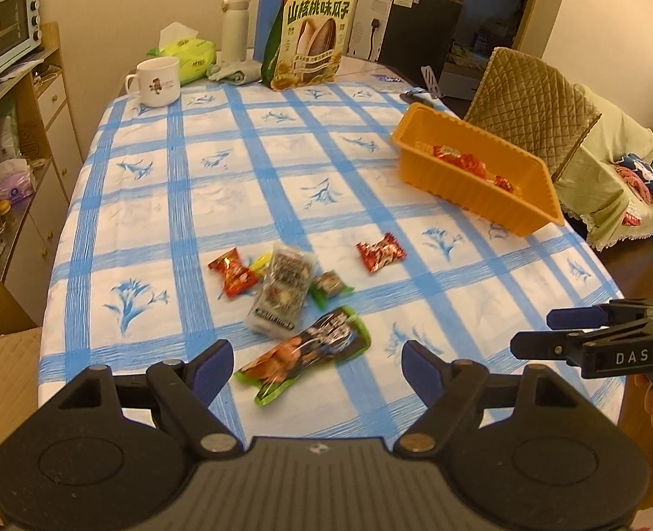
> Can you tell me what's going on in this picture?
A black robotic gripper faces a table with a blue and white checked cloth, where some wrapped snacks, an orange basket, a mug and a few other household items are laid out.
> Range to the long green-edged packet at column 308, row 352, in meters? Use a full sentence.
Along the camera's viewing axis, the long green-edged packet at column 308, row 352 is 0.258 metres out.
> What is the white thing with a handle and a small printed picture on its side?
a mug
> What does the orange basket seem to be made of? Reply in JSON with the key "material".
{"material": "plastic"}
